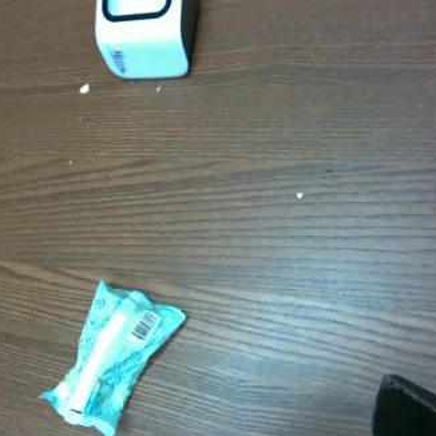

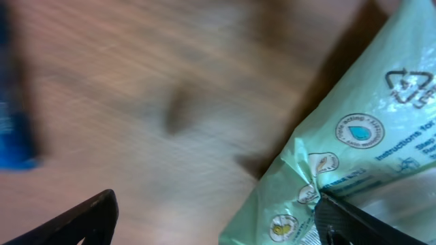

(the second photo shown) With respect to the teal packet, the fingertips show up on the left side of the frame.
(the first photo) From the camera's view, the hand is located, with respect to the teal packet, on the right.
